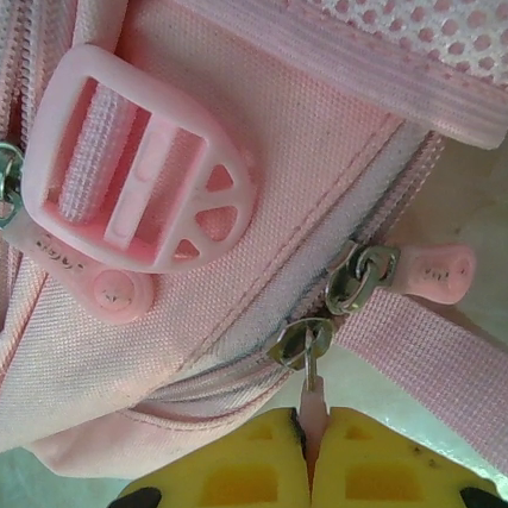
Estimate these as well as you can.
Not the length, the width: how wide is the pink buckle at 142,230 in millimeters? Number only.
39

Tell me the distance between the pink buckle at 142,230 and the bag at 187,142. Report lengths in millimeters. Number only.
19

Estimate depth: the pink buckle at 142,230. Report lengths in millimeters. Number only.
82

